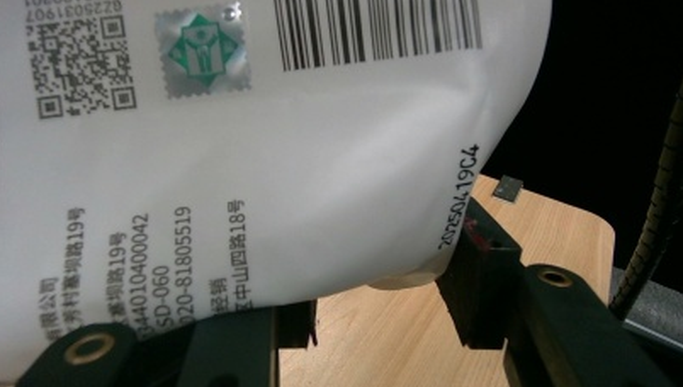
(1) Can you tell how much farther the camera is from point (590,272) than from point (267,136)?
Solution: Something like 21.0 cm.
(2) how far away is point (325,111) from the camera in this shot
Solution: Roughly 6.1 cm.
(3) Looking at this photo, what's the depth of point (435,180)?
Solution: Looks like 6.4 cm.
